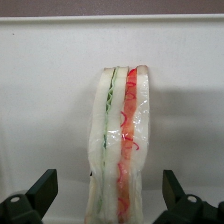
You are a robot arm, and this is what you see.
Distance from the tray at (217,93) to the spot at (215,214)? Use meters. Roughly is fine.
0.13

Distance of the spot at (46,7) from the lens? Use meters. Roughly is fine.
0.19

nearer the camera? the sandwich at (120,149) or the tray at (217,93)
sandwich

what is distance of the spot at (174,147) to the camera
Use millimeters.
210

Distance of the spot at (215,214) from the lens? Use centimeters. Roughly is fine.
9

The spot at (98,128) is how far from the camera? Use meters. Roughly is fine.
0.14

